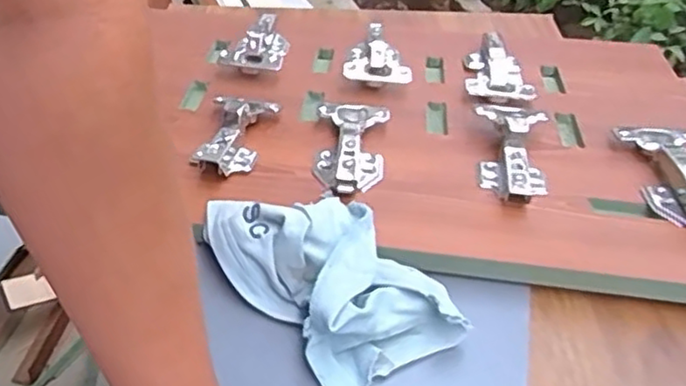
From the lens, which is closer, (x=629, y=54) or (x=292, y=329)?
(x=292, y=329)

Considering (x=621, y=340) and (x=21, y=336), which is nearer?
(x=621, y=340)

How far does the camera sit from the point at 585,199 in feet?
1.778

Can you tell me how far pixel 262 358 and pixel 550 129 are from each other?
0.324 metres

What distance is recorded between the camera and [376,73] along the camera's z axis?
2.107 feet

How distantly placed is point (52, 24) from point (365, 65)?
49.5 cm

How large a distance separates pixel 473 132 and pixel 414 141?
5.0cm

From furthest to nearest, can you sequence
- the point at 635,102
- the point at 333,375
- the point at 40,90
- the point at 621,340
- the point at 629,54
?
the point at 629,54, the point at 635,102, the point at 621,340, the point at 333,375, the point at 40,90

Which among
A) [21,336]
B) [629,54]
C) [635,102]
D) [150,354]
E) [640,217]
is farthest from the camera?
[21,336]

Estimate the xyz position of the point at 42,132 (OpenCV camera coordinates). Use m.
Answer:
(-0.085, -0.017, 0.184)

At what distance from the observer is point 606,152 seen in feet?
1.974

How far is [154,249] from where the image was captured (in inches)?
8.97

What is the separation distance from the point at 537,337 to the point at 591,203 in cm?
12.4

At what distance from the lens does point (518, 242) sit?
0.513 meters

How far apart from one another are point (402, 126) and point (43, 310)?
88.9 cm

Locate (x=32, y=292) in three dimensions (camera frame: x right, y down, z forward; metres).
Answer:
(-0.520, 0.167, 1.102)

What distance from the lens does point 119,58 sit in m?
0.175

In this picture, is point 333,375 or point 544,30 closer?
point 333,375

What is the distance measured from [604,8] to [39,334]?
1.513 m

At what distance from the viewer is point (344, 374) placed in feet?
1.372

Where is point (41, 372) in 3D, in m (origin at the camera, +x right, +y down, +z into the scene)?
(-0.495, 0.295, 1.089)

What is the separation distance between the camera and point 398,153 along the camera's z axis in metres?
0.586

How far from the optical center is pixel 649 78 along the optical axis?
2.314 feet
